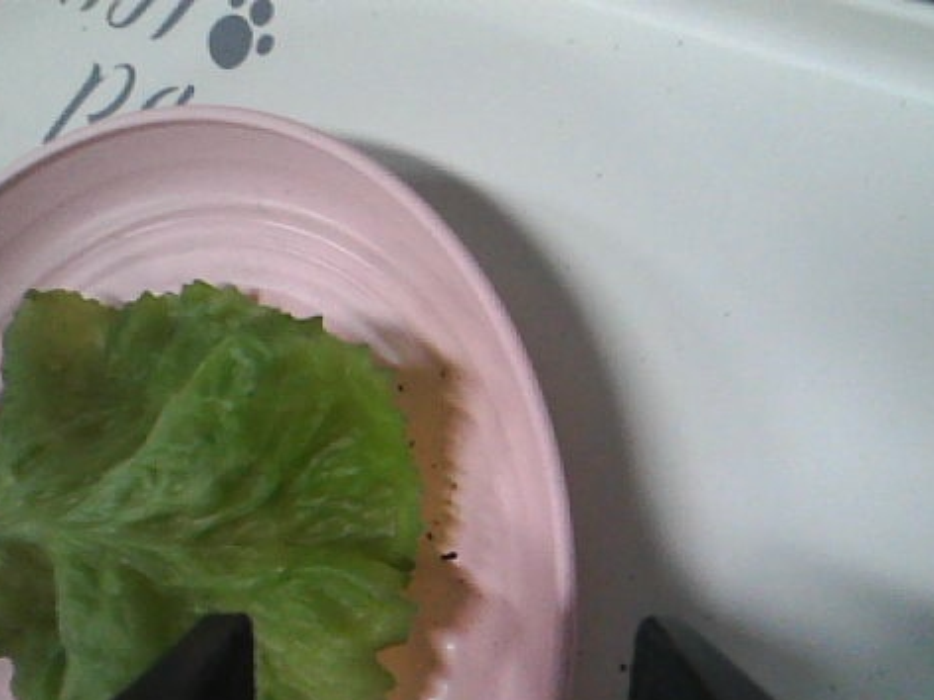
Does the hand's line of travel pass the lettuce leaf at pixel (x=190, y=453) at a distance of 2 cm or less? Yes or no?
no
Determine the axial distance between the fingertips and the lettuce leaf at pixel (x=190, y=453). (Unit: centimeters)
7
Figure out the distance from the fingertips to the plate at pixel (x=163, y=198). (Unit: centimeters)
14
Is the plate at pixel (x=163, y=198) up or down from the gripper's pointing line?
up
